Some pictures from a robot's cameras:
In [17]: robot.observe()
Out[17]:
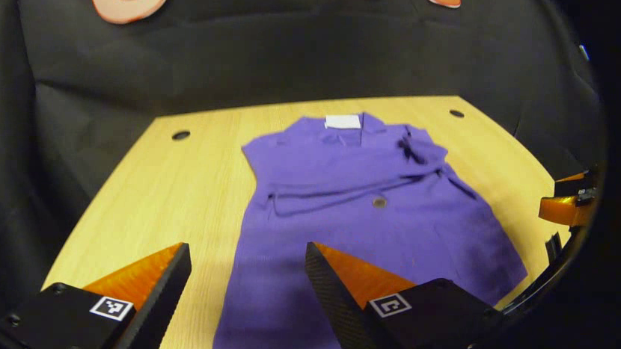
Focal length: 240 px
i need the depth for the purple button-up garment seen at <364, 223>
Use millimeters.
Maybe 359 millimeters.
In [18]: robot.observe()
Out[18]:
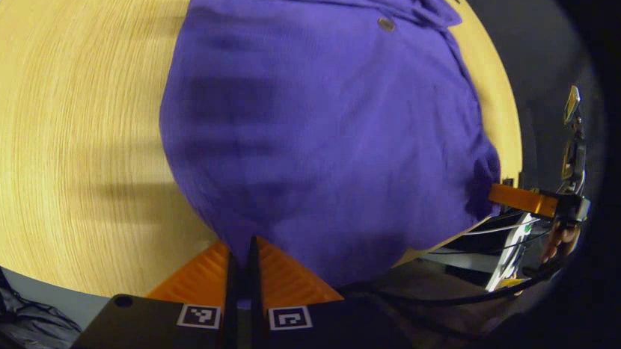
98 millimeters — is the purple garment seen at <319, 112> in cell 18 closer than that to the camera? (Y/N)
N.
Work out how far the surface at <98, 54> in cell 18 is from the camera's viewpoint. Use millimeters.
Estimated at 105 millimeters.
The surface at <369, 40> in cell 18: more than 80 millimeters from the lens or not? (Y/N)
Y.
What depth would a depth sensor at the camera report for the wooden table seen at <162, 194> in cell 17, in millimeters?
Around 403 millimeters.
